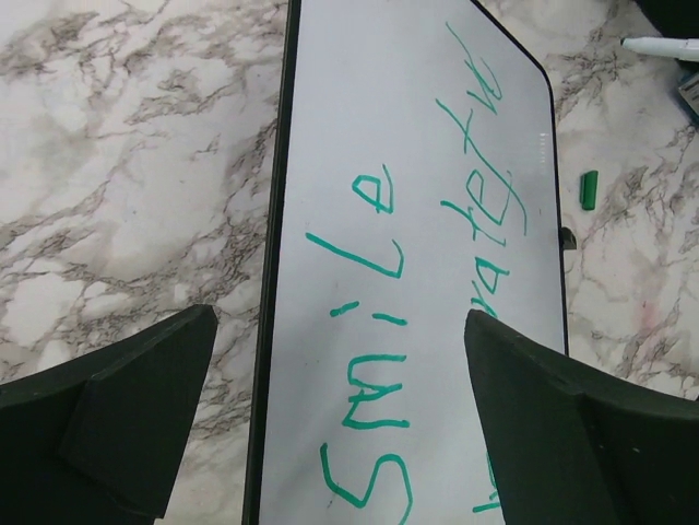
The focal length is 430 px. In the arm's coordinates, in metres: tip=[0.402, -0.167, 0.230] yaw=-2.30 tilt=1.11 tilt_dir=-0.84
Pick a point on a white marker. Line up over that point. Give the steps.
White marker: at (683, 49)
Spot straight below the gripper: (315, 331)
Offset right in the picture ≈ 0.192 m
Offset up in the picture ≈ 0.151 m
Picture right, in the arm's axes = (cos(yaw), sin(yaw)) = (cos(-2.30), sin(-2.30)) = (-0.666, -0.746)
Picture up, in the arm's axes = (-sin(yaw), cos(yaw)) = (0.746, -0.666)
Move = offset right × picture right + offset up × picture up = 0.192 × (-0.666, -0.746) + 0.151 × (0.746, -0.666) = (-0.015, -0.244) m
Goal = tip + move = (0.402, -0.167) + (-0.015, -0.244) = (0.387, -0.411) m
Length of the move = √((-0.015)² + (-0.244)²) = 0.244 m
Lined up to begin with (within 0.02 m)? 0.244 ≥ 0.02, so no
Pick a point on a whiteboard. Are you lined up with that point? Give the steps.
Whiteboard: at (416, 216)
Spot straight below the gripper: (315, 331)
Offset right in the picture ≈ 0.064 m
Offset up in the picture ≈ 0.071 m
Picture right, in the arm's axes = (cos(yaw), sin(yaw)) = (cos(-2.30), sin(-2.30)) = (-0.666, -0.746)
Picture up, in the arm's axes = (-sin(yaw), cos(yaw)) = (0.746, -0.666)
Move = offset right × picture right + offset up × picture up = 0.064 × (-0.666, -0.746) + 0.071 × (0.746, -0.666) = (0.010, -0.095) m
Goal = tip + move = (0.402, -0.167) + (0.010, -0.095) = (0.412, -0.262) m
Length of the move = √(0.010² + (-0.095)²) = 0.096 m
Lined up (within 0.02 m)? 0.096 ≥ 0.02, so no
